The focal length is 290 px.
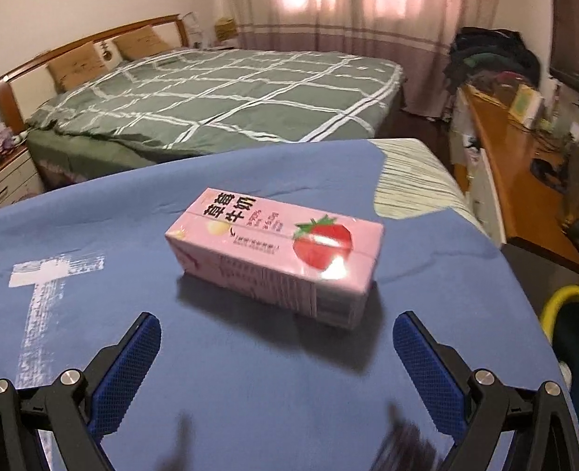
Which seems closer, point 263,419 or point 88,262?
point 263,419

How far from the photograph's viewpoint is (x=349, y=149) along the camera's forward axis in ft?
0.874

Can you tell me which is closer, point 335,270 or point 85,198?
point 335,270

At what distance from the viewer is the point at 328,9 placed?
2190mm

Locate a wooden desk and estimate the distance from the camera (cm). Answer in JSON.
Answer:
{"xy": [515, 178], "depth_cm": 64.1}

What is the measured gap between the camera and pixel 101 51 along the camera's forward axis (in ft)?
5.284

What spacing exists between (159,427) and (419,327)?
0.134 m

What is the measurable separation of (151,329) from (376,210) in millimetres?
184

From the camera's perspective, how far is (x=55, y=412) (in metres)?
0.042

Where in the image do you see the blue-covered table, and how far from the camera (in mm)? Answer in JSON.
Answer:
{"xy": [229, 421], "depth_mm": 121}

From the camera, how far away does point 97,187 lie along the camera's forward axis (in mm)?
233

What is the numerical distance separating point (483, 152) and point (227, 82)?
1.176 meters

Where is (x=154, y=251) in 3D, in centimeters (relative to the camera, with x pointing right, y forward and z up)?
(-10.3, 20.3, -1.2)

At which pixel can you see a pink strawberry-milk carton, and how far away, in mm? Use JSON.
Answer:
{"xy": [276, 257], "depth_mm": 145}

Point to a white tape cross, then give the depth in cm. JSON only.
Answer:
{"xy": [42, 281], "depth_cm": 17.8}

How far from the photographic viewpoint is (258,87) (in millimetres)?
1145

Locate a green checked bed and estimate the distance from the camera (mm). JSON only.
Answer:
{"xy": [220, 103], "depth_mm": 995}

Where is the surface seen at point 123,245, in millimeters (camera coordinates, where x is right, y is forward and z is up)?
(-135, 207, -8)

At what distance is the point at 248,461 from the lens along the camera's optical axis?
4.17 inches

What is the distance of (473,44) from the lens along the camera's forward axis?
1.583 m

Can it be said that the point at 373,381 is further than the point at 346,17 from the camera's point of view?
No

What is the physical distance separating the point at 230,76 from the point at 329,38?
1.673m
